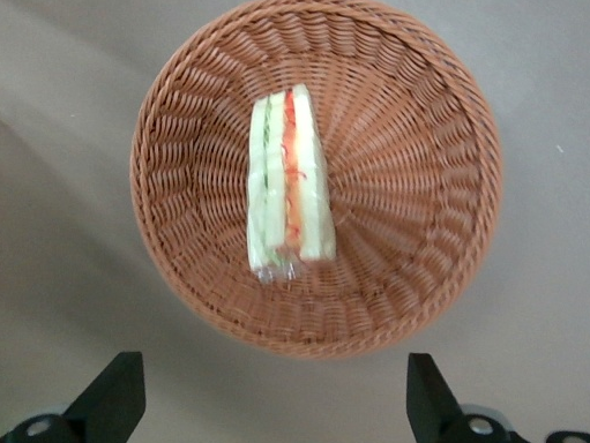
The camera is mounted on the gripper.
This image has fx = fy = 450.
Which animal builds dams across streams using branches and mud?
The beaver
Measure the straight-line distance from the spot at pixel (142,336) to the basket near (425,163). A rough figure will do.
33 centimetres
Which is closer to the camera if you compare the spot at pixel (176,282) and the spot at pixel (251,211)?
the spot at pixel (251,211)
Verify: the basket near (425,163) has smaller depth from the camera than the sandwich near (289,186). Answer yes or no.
no
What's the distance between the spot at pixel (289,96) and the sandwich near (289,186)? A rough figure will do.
8 centimetres
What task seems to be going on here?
The gripper seems to be either picking up a packaged food item or has just put it down.
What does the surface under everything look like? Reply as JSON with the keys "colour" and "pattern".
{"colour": "light grey", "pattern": "plain"}
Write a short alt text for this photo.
A wrapped white-bread sandwich lies in a round wicker basket, seen from above, with two black gripper fingers at the bottom edge.
